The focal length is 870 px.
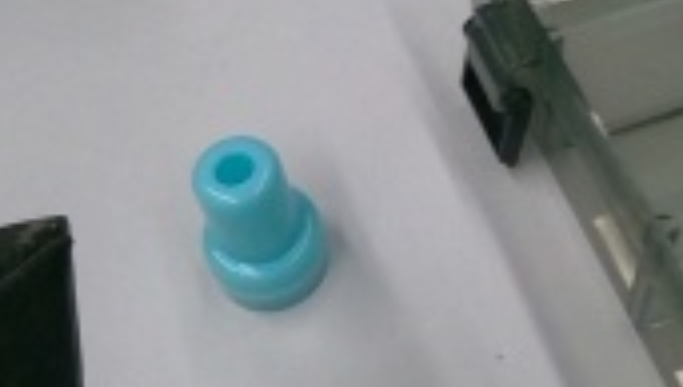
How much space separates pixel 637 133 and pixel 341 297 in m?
0.081

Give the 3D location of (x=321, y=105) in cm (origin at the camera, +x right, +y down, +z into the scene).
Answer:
(-0.5, -2.3, 22.6)

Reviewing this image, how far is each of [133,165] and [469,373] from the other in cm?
10.0

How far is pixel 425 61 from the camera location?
0.752ft

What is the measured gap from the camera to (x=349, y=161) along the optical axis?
0.215 meters

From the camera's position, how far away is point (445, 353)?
18.4 centimetres

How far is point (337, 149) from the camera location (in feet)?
0.712

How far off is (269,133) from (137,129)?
0.115 ft

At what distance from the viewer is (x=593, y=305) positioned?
18.5cm

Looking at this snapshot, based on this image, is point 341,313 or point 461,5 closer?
point 341,313

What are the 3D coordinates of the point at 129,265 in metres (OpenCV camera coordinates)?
(-0.049, 0.017, 0.207)

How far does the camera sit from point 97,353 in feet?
0.643

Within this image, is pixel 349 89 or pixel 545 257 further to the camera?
pixel 349 89

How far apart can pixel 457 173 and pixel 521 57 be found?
3.8 centimetres

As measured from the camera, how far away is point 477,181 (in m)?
0.207

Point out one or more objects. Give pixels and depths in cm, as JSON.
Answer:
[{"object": "plug", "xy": [257, 225], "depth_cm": 17.3}]

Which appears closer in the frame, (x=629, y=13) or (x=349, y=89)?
(x=629, y=13)

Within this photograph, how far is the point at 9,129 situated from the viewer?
0.235 m
